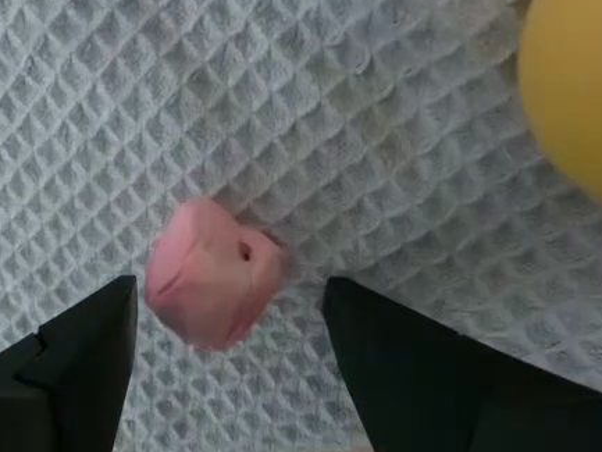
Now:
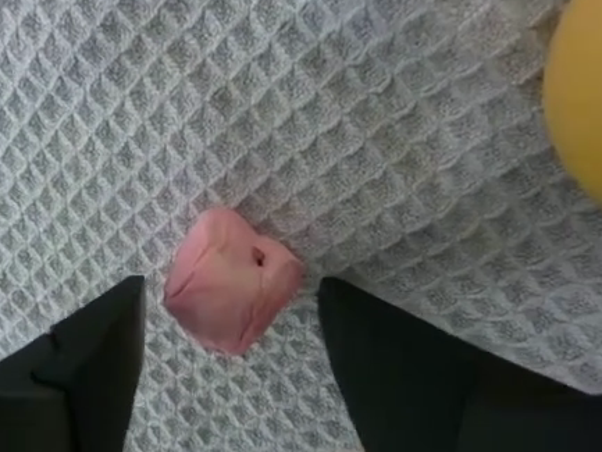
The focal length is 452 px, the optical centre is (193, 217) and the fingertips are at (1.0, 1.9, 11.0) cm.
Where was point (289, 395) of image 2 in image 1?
[268, 389]
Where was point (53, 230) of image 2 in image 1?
[24, 217]
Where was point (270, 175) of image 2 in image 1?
[249, 162]
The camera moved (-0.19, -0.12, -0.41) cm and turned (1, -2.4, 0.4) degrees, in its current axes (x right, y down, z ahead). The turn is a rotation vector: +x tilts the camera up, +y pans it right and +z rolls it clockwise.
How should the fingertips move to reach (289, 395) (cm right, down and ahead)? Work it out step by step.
In image 1: (268, 389)
Lens distortion: small
Without the rotation = (268, 389) rotated by (-1, 2.4, -0.4) degrees = (289, 399)
Shift in y = 399 − 395 = 4 px, too small to triangulate
Depth by eye ≈ 11.9 cm
Right of the camera = (x − centre x) × depth ÷ focal length = (289 − 193) × 11.9 ÷ 452 = 2.5 cm
Down from the camera = (y − centre y) × depth ÷ focal length = (395 − 217) × 11.9 ÷ 452 = 4.7 cm
Offset = (right, down, depth) − fingertips = (2.5, 4.7, 11.9) − (1.0, 1.9, 11.0) = (1.5, 2.8, 0.9) cm
Between the fingers? no
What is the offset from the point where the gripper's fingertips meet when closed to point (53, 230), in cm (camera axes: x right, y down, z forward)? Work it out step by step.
In image 1: (24, 217)
Lens distortion: small, but the parallax is too slight for a reliable depth
Depth by eye ≈ 12.4 cm
Right of the camera = (x − centre x) × depth ÷ focal length = (53 − 193) × 12.4 ÷ 452 = -3.8 cm
Down from the camera = (y − centre y) × depth ÷ focal length = (230 − 217) × 12.4 ÷ 452 = 0.4 cm
Offset = (right, down, depth) − fingertips = (-3.8, 0.4, 12.4) − (1.0, 1.9, 11.0) = (-4.8, -1.5, 1.4) cm
Between the fingers? no
